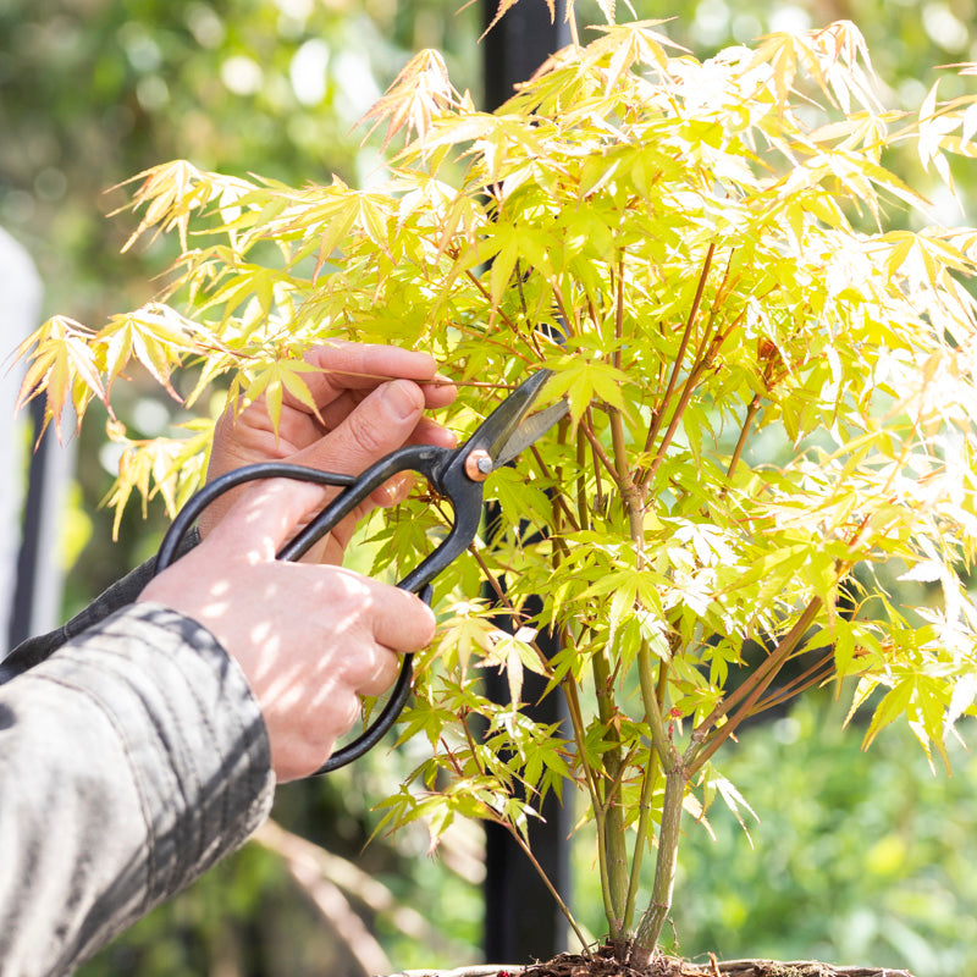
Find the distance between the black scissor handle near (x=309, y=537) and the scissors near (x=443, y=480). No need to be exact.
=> 6 cm
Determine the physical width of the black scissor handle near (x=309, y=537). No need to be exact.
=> 11 cm
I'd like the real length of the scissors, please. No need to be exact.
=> 18 cm
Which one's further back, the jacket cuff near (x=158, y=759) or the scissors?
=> the scissors
